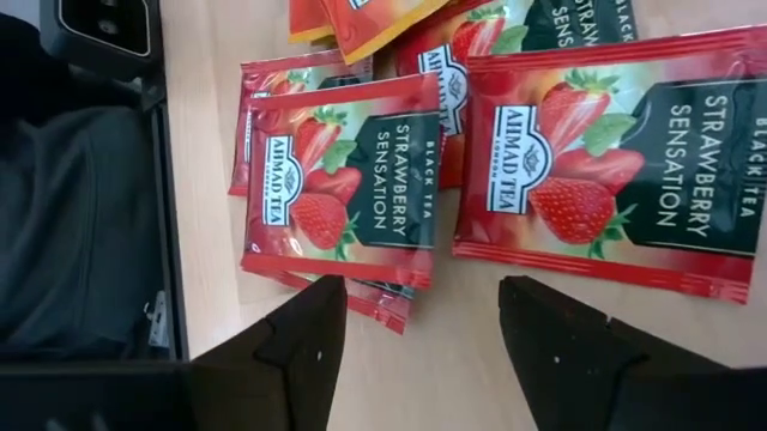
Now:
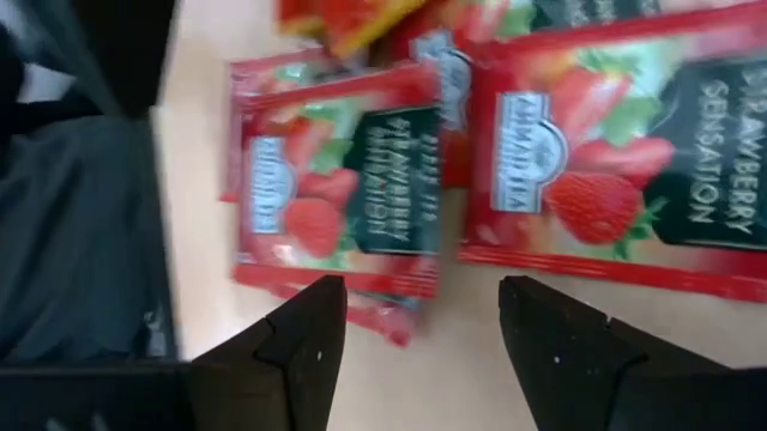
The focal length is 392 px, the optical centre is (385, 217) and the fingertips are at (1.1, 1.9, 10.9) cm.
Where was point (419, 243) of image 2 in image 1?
[416, 238]
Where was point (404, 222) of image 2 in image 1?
[401, 218]
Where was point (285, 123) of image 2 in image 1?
[295, 123]
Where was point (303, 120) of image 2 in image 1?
[312, 121]
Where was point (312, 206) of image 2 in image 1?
[318, 201]
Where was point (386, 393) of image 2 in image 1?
[382, 378]
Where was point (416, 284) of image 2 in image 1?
[412, 275]
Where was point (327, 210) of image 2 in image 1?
[333, 205]
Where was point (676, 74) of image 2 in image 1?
[647, 94]
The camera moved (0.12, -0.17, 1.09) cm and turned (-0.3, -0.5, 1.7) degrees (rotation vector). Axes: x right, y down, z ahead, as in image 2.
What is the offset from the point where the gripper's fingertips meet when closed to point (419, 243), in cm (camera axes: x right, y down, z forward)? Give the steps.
In image 1: (416, 238)
Lens distortion: small
With the camera's turn undone = (416, 238) rotated by (0.3, 0.5, -1.7) degrees = (420, 235)
Parallax in y = 235 - 243 = -8 px, too small to triangulate
Estimated depth ≈ 11.0 cm
Right of the camera = (x - centre x) * depth / focal length = (419 - 385) * 11.0 / 392 = 1.0 cm
Down from the camera = (y - centre y) * depth / focal length = (243 - 217) * 11.0 / 392 = 0.7 cm
Offset = (right, down, depth) - fingertips = (1.0, 0.7, 11.0) - (1.1, 1.9, 10.9) = (-0.1, -1.2, 0.1) cm
Between the fingers? maybe
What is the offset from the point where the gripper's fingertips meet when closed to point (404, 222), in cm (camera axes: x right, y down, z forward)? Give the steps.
In image 1: (401, 218)
Lens distortion: small
With the camera's turn undone = (401, 218) rotated by (0.3, 0.5, -1.7) degrees = (404, 215)
Parallax in y = 215 - 222 = -7 px, too small to triangulate
Estimated depth ≈ 11.3 cm
Right of the camera = (x - centre x) * depth / focal length = (404 - 385) * 11.3 / 392 = 0.5 cm
Down from the camera = (y - centre y) * depth / focal length = (222 - 217) * 11.3 / 392 = 0.1 cm
Offset = (right, down, depth) - fingertips = (0.5, 0.1, 11.3) - (1.1, 1.9, 10.9) = (-0.6, -1.8, 0.4) cm
Between the fingers? maybe
